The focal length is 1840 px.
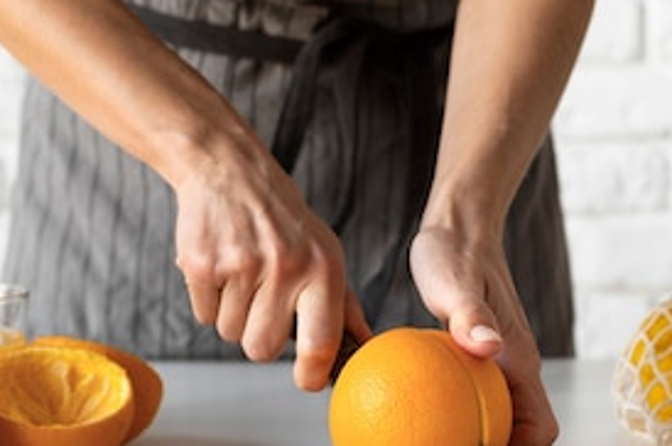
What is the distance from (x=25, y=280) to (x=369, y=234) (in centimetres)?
32

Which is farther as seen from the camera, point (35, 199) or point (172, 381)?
point (35, 199)

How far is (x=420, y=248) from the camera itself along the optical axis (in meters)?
1.02

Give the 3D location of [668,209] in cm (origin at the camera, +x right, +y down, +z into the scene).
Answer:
(39, -2, 212)

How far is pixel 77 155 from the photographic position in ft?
5.12

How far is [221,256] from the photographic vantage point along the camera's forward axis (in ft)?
3.23

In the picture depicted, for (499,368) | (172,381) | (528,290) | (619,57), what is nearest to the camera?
(499,368)

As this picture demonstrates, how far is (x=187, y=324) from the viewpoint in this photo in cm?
152

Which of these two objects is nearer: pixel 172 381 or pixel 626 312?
pixel 172 381

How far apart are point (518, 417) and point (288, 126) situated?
518 millimetres

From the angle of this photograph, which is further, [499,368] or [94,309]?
[94,309]

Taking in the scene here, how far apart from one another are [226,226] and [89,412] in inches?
5.5

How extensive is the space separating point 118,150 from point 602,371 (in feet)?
1.44

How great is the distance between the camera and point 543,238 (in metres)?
1.60

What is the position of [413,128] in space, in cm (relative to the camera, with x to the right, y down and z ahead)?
(6, -8, 150)

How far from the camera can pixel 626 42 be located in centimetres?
211

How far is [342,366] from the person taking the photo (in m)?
1.03

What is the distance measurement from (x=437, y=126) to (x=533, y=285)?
17cm

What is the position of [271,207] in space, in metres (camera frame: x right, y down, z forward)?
(-0.03, -0.01, 1.00)

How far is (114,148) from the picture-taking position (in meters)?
1.53

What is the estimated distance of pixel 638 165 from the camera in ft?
6.94

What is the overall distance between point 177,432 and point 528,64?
319 mm

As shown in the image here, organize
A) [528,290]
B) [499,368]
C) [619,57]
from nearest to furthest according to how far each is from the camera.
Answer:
[499,368] < [528,290] < [619,57]
